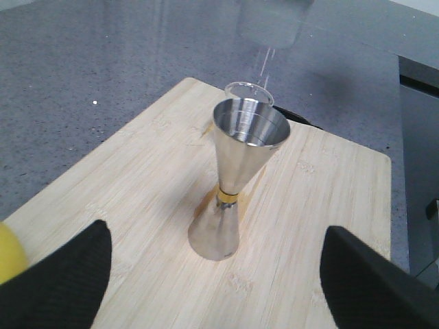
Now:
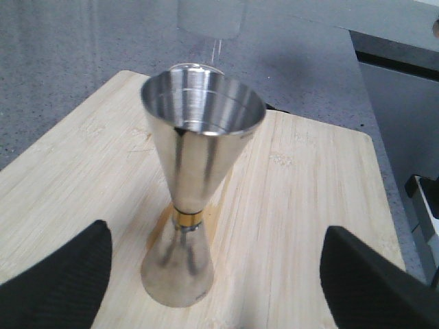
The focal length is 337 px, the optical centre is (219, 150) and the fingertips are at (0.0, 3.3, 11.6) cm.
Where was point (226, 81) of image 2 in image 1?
[268, 109]
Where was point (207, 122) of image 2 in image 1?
[251, 134]
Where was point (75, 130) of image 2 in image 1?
[149, 123]
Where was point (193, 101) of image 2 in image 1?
[244, 119]
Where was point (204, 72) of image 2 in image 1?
[254, 102]
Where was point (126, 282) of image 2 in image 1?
[178, 237]
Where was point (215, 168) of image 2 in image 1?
[250, 168]
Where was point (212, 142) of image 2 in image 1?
[251, 150]
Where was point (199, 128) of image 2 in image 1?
[245, 138]
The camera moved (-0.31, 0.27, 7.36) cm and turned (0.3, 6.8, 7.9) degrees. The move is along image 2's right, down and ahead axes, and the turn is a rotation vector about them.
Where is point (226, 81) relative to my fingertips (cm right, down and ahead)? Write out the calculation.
Match in image 1: (268, 109)
Lens distortion: small
With the camera's turn undone = (268, 109) rotated by (-0.3, -6.8, -7.9) degrees = (222, 108)
Parallax in y = 108 - 81 = 27 px
Pixels from centre = 108 - 150 = -42 px
Depth = (focal length * move down - pixels from centre * move ahead) / parallax = (337 * 0.27 - (-42) * 7.36) / 27 = (90.99 - (-309.12)) / 27 = 400.11 / 27 = 14.8 cm
Right of the camera = (x - centre x) * depth / focal length = (226 - 219) * 14.8 / 337 = 0.3 cm
Down from the camera = (y - centre y) * depth / focal length = (81 - 150) * 14.8 / 337 = -3.0 cm
From the fingertips = (right, down, depth) - fingertips = (0.3, -3.0, 14.8) - (0.0, 3.3, 11.6) = (0.3, -6.3, 3.2) cm
If I closed now, would that point be between the fingertips? no
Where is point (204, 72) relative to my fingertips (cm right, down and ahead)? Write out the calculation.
Match in image 1: (254, 102)
Lens distortion: small
With the camera's turn undone = (254, 102) rotated by (-0.3, -6.8, -7.9) degrees = (207, 102)
Parallax in y = 102 - 72 = 30 px
Pixels from centre = 102 - 150 = -48 px
Depth = (focal length * move down - pixels from centre * move ahead) / parallax = (337 * 0.27 - (-48) * 7.36) / 30 = (90.99 - (-353.28)) / 30 = 444.27 / 30 = 14.8 cm
Right of the camera = (x - centre x) * depth / focal length = (204 - 219) * 14.8 / 337 = -0.7 cm
Down from the camera = (y - centre y) * depth / focal length = (72 - 150) * 14.8 / 337 = -3.4 cm
From the fingertips = (right, down, depth) - fingertips = (-0.7, -3.4, 14.8) - (0.0, 3.3, 11.6) = (-0.7, -6.7, 3.2) cm
If I closed now, would that point be between the fingertips? no
